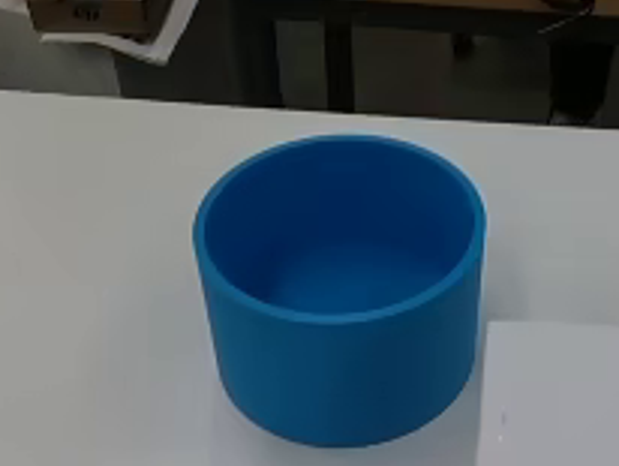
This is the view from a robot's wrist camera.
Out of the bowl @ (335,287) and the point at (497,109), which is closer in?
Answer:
the bowl @ (335,287)
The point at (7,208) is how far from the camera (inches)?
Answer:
27.7 inches
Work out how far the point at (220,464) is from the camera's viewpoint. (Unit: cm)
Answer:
51.5 centimetres
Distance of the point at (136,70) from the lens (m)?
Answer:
1.663 metres
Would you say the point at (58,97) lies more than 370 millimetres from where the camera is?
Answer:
yes
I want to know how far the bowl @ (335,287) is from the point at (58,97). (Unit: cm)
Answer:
35.0 centimetres
